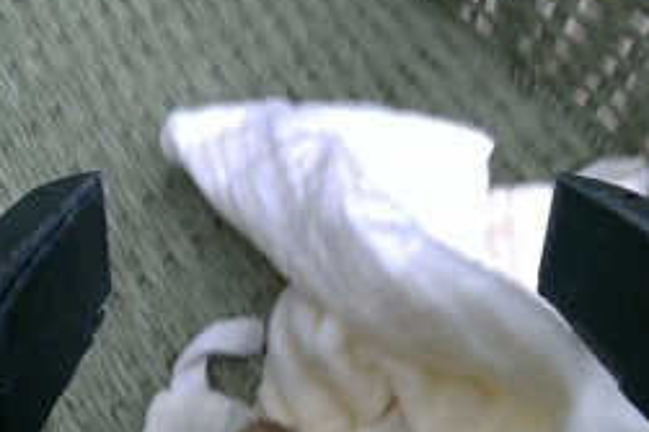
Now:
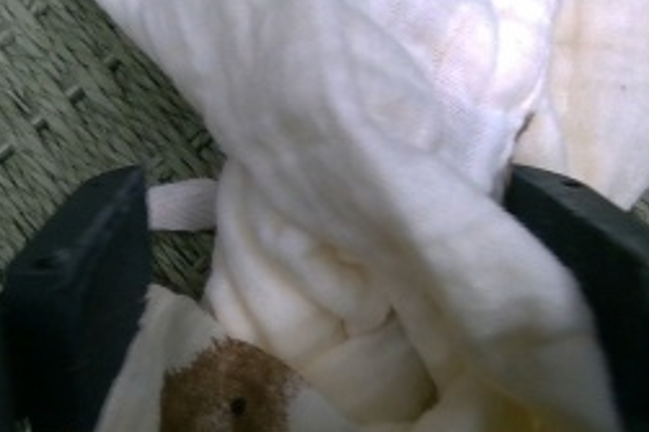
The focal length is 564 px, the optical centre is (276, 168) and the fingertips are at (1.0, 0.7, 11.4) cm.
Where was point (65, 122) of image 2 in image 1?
[158, 276]
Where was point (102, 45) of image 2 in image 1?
[189, 222]
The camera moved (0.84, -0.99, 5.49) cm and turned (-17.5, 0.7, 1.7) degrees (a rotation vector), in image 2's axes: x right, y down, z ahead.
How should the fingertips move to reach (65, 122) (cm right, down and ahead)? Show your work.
Match in image 1: (158, 276)
Lens distortion: small
Without the rotation = (158, 276) rotated by (17.5, -0.7, -1.7) degrees = (153, 106)
Disparity in x = 153 - 65 = 88 px
Pixels from centre = 153 - 276 = -123 px
Depth = (focal length * move right - pixels from centre * move ahead) / disparity = (564 * 0.84 - (-123) * 5.49) / 88 = (473.76 - (-675.27)) / 88 = 1149.03 / 88 = 13.1 cm
Right of the camera = (x - centre x) * depth / focal length = (65 - 276) * 13.1 / 564 = -4.9 cm
Down from the camera = (y - centre y) * depth / focal length = (122 - 168) * 13.1 / 564 = -1.1 cm
From the fingertips = (right, down, depth) - fingertips = (-4.9, -1.1, 13.1) - (1.0, 0.7, 11.4) = (-5.9, -1.8, 1.7) cm
Between the fingers? no
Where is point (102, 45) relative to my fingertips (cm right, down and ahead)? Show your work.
Match in image 1: (189, 222)
Lens distortion: small
Without the rotation = (189, 222) rotated by (17.5, -0.7, -1.7) degrees = (179, 51)
Disparity in x = 179 - 102 = 77 px
Pixels from centre = 179 - 276 = -97 px
Depth = (focal length * move right - pixels from centre * move ahead) / disparity = (564 * 0.84 - (-97) * 5.49) / 77 = (473.76 - (-532.53)) / 77 = 1006.29 / 77 = 13.1 cm
Right of the camera = (x - centre x) * depth / focal length = (102 - 276) * 13.1 / 564 = -4.0 cm
Down from the camera = (y - centre y) * depth / focal length = (45 - 168) * 13.1 / 564 = -2.9 cm
From the fingertips = (right, down, depth) - fingertips = (-4.0, -2.9, 13.1) - (1.0, 0.7, 11.4) = (-5.0, -3.6, 1.7) cm
Between the fingers? no
